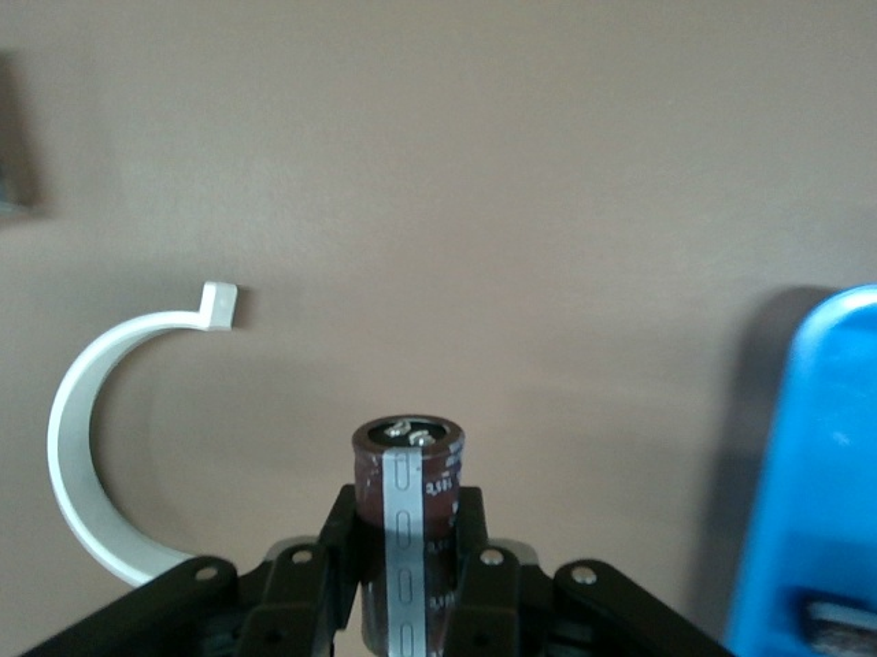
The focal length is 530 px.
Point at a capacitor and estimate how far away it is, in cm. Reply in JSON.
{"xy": [406, 455], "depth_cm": 12.9}
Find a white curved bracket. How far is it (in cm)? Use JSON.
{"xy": [126, 553], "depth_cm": 31.3}
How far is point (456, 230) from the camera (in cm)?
29.9
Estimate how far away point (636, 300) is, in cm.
29.6
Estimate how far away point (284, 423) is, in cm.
31.6
